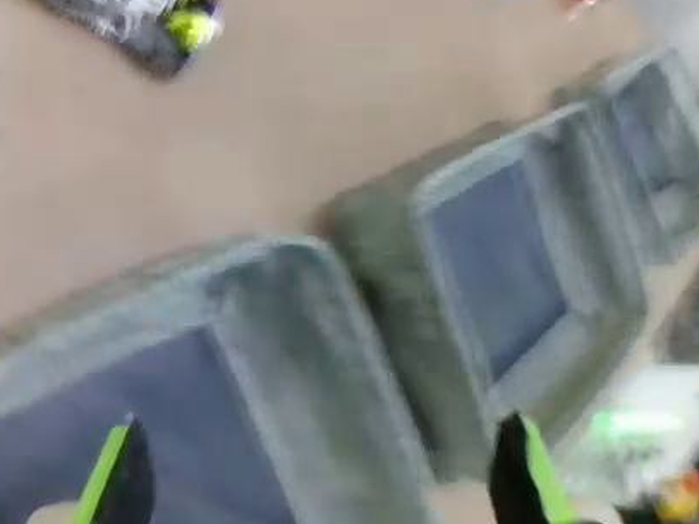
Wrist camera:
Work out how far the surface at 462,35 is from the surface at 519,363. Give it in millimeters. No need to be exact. Approximately 304 mm.
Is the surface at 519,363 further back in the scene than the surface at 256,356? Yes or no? yes
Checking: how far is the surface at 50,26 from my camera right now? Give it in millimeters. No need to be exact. I'd say 311 mm.
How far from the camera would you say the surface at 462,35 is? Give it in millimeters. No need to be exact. The camera is 557 mm from the surface at 462,35.
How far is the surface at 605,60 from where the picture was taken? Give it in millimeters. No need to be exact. Looks like 761 mm.
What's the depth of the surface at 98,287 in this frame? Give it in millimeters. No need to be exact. Roughly 310 mm from the viewpoint.
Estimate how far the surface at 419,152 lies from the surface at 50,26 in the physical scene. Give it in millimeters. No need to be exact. ~290 mm
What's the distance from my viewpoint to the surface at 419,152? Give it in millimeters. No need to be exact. Roughly 487 mm from the viewpoint.
